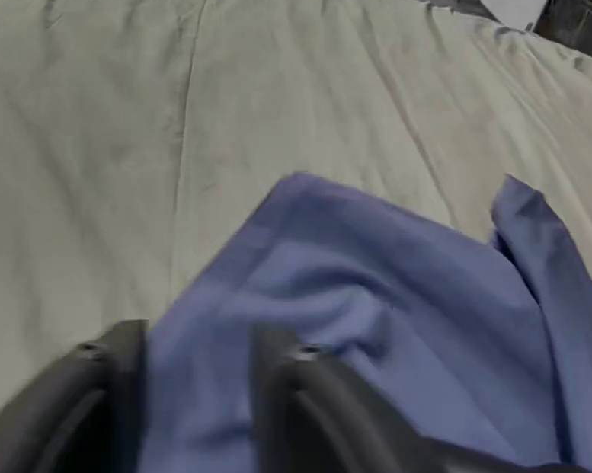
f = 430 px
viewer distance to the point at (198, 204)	27 centimeters.
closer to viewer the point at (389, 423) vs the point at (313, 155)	The point at (389, 423).
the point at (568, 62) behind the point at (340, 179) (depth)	49 centimeters.
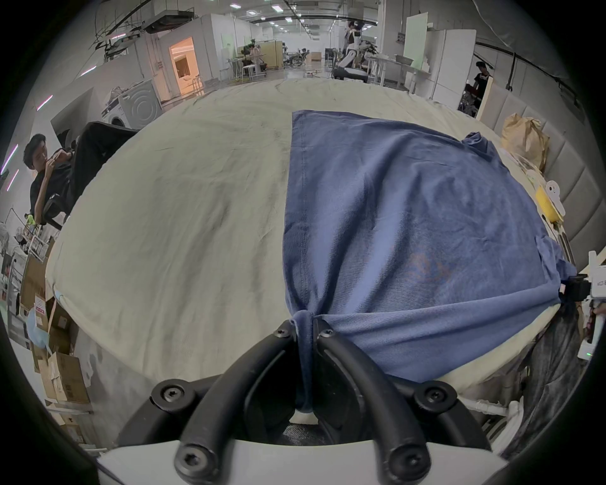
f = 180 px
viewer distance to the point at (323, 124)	27 centimeters.
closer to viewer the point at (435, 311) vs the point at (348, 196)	The point at (435, 311).
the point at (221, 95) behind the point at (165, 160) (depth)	29 centimeters.
